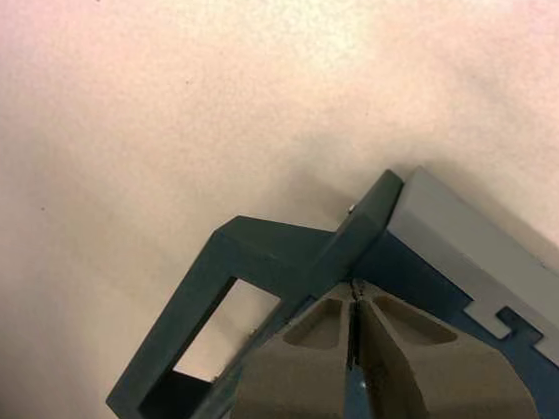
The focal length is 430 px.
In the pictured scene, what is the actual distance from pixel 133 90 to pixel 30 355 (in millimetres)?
242

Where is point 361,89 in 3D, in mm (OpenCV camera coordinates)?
(40, -58, 202)

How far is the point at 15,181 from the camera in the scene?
0.30 meters

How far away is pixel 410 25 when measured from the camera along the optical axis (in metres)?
0.19

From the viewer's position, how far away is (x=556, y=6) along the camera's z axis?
0.16m

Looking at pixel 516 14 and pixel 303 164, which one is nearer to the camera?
pixel 516 14

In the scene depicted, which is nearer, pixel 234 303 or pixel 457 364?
pixel 457 364

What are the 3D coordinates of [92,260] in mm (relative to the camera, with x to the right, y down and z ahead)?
(-124, 35, 301)

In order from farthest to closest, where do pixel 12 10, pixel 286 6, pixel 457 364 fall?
pixel 12 10 > pixel 286 6 > pixel 457 364

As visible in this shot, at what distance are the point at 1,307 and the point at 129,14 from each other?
253mm

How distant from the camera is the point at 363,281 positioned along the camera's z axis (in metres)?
0.13

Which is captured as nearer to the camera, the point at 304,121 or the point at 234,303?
the point at 304,121

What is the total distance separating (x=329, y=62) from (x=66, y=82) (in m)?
0.16

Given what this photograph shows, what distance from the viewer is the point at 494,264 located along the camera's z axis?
136 millimetres

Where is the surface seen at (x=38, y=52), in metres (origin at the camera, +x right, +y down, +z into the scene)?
(-0.139, -0.092, 0.267)

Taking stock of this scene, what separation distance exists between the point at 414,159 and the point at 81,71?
0.642 ft

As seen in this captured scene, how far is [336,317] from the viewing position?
104 mm

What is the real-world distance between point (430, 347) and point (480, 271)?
5.4 cm

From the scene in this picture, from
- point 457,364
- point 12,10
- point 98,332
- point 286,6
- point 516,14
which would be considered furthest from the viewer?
point 98,332

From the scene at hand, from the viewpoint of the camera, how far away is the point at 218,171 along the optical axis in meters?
0.24

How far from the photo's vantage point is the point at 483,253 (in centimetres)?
13.9

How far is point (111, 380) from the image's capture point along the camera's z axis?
0.33 m

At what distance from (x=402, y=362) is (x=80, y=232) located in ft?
0.88
